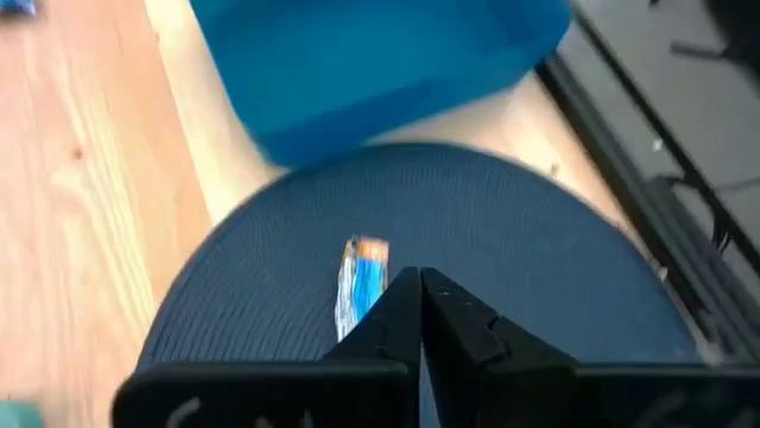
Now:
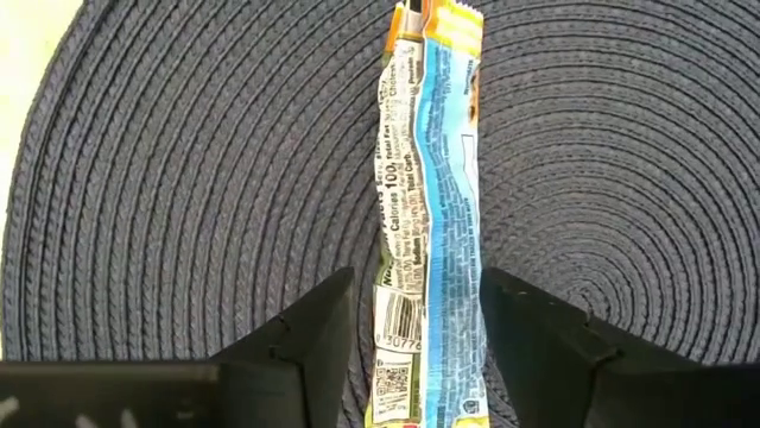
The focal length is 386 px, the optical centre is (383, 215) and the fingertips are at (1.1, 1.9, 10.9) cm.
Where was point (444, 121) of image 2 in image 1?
[370, 289]
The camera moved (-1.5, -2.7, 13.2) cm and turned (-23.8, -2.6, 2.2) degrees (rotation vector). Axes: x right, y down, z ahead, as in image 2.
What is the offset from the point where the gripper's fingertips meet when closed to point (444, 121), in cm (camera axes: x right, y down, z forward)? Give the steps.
In image 1: (370, 289)
Lens distortion: small
Without the rotation = (370, 289) rotated by (23.8, 2.6, -2.2) degrees = (387, 126)
Shift in x = 387 - 444 = -57 px
Pixels from centre = 387 - 383 = 4 px
Depth = (focal length * move right - pixels from centre * move ahead) / shift = (386 * (-1.5) - 4 * 13.2) / (-57) = (-579 - 52.8) / (-57) = -631.8 / (-57) = 11.1 cm
Right of the camera = (x - centre x) * depth / focal length = (444 - 383) * 11.1 / 386 = 1.8 cm
Down from the camera = (y - centre y) * depth / focal length = (121 - 215) * 11.1 / 386 = -2.7 cm
From the fingertips = (right, down, depth) - fingertips = (1.8, -2.7, 11.1) - (1.1, 1.9, 10.9) = (0.7, -4.6, 0.2) cm
If I closed now, would that point be between the fingertips? no
